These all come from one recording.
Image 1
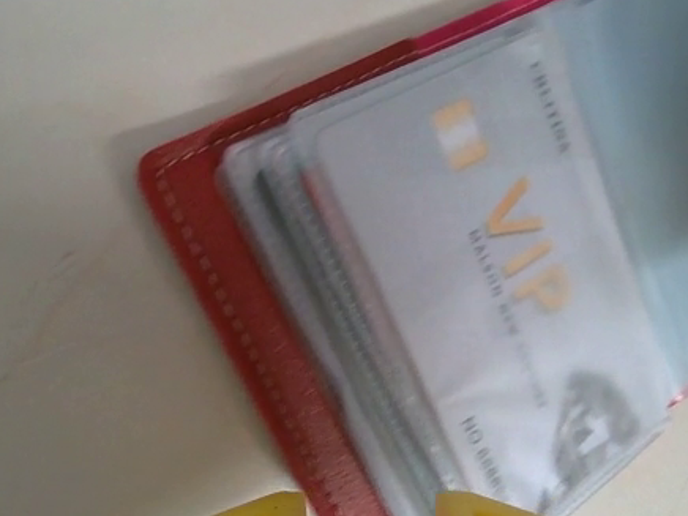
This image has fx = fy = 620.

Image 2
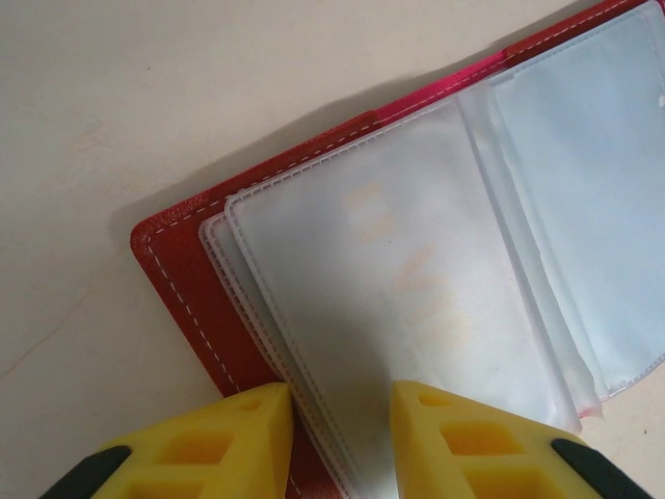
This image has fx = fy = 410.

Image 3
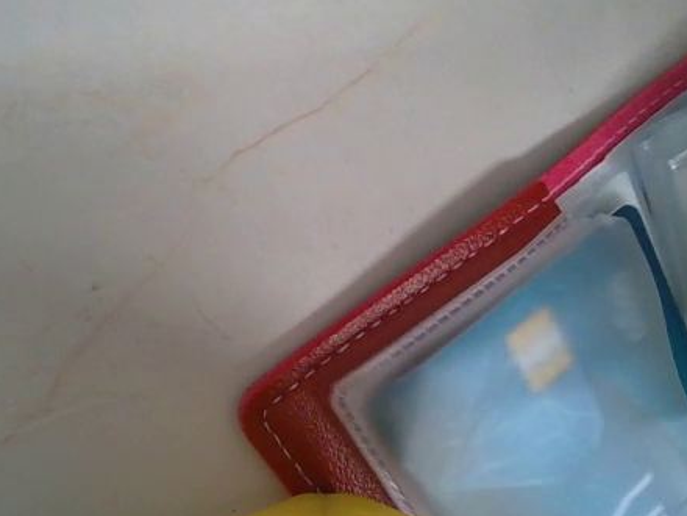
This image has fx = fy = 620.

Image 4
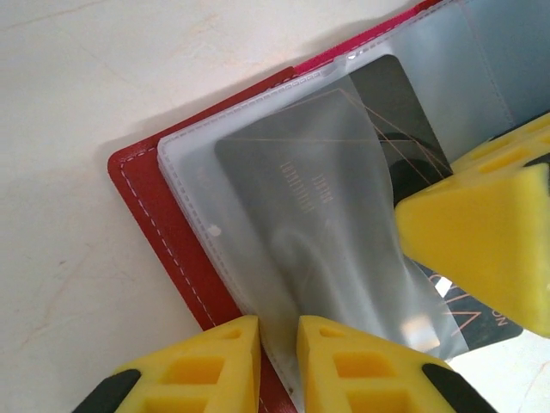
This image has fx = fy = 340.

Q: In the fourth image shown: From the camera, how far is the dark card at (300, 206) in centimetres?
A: 9 centimetres
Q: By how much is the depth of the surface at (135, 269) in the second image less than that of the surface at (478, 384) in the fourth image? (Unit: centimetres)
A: 3 centimetres
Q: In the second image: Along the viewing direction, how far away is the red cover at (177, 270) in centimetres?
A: 8 centimetres
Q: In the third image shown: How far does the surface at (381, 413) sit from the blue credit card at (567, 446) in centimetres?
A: 3 centimetres
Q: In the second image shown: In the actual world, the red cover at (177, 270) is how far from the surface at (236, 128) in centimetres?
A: 3 centimetres
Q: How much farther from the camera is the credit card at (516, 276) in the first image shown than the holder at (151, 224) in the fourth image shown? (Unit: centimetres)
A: 3 centimetres
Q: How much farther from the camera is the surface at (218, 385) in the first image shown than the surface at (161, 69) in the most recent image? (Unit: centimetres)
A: 2 centimetres
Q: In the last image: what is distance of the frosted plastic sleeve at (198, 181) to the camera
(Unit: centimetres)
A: 9 centimetres
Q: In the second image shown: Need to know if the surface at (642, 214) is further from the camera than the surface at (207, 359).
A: yes
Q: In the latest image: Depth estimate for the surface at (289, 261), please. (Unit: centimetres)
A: 9 centimetres
